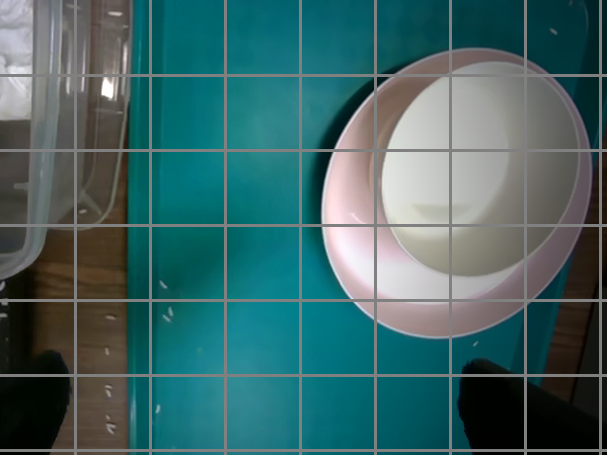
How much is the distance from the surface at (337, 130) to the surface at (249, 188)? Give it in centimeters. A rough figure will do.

7 cm

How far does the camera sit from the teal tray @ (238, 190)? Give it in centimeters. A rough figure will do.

26 cm

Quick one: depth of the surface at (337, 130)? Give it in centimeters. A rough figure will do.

26 cm

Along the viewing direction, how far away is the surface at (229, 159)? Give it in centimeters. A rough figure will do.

25 cm

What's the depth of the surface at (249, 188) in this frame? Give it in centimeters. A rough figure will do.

26 cm

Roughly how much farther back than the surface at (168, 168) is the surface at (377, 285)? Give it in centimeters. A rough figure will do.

4 cm

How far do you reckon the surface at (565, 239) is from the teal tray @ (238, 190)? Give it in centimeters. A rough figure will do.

23 cm

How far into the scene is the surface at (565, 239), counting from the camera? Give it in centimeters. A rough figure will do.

30 cm

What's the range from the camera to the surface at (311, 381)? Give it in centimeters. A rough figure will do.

30 cm

